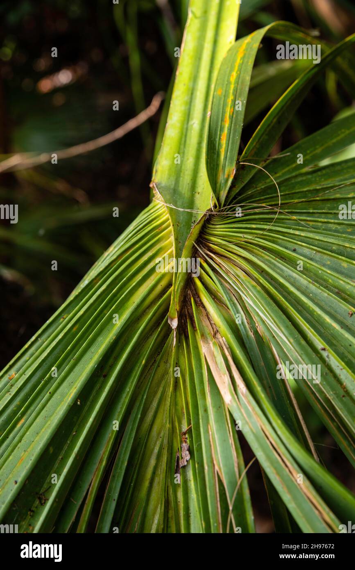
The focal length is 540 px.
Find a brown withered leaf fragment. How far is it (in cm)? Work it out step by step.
Pixel: (184, 449)
Edge pixels: (184, 466), (188, 426)
Apparent size = sqrt((188 - 184)**2 + (466 - 426)**2) = 40 px
True size ~ 3.2 cm
Distance = focal length * true size / apparent size = 540 * 3.2 / 40 = 43.2 cm
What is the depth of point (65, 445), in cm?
41.9
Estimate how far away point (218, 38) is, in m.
0.613
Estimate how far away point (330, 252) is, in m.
0.459
